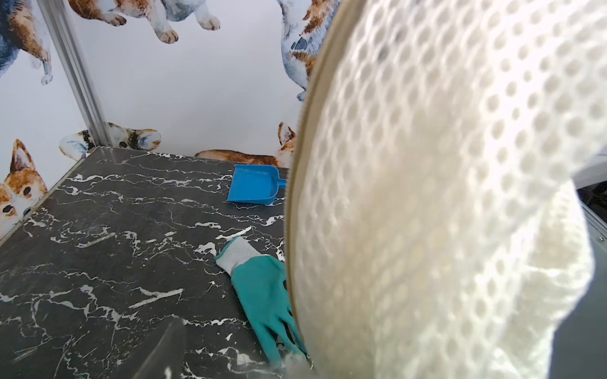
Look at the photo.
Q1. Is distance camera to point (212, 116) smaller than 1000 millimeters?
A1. Yes

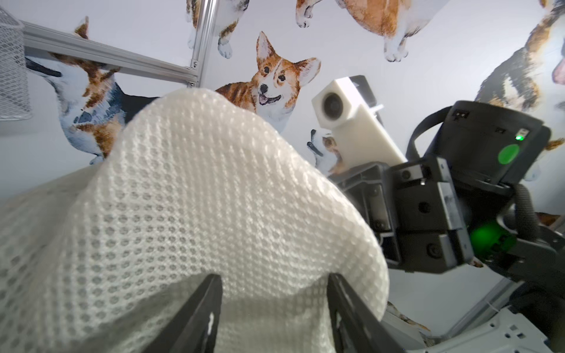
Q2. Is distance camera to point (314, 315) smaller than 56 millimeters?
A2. No

